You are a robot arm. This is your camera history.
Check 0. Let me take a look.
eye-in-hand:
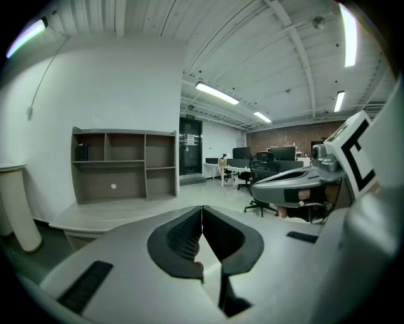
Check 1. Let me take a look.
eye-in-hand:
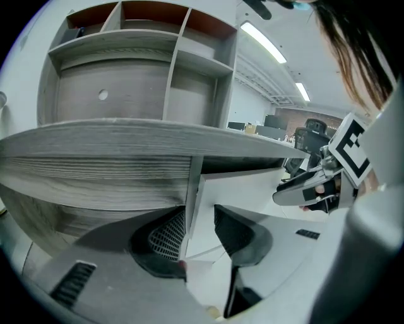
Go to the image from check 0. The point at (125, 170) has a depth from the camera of 2 feet.
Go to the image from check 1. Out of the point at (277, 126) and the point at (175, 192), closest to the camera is the point at (175, 192).
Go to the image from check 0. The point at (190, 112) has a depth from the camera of 11 feet.
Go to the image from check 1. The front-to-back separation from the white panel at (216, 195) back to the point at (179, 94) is 1 foot.
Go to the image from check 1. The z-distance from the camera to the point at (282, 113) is 12 feet.
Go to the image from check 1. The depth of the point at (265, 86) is 9 feet.
